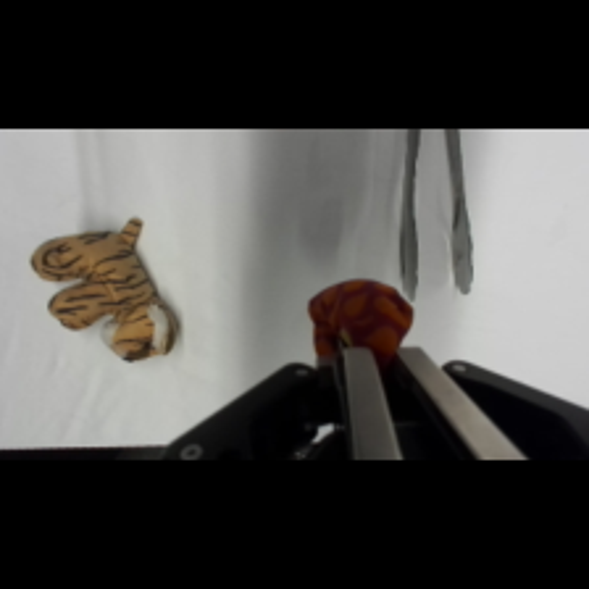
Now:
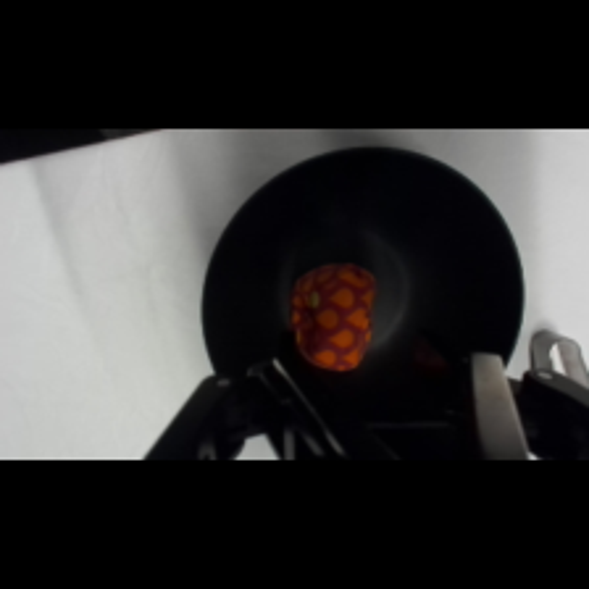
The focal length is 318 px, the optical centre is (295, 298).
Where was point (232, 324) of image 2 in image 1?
out of view
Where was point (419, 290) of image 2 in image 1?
out of view
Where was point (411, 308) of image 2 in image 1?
out of view
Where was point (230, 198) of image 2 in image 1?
out of view
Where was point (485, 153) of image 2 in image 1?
out of view
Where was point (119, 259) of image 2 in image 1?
out of view
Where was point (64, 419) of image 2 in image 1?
out of view
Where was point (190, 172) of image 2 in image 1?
out of view
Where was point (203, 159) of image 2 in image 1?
out of view
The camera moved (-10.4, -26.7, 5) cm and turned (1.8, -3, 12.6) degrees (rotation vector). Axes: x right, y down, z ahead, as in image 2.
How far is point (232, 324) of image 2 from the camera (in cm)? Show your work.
In image 1: out of view, so can't triangulate
Depth by eye ≈ 19.6 cm
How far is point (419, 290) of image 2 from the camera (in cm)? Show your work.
In image 1: out of view, so can't triangulate
Depth by eye ≈ 22.5 cm
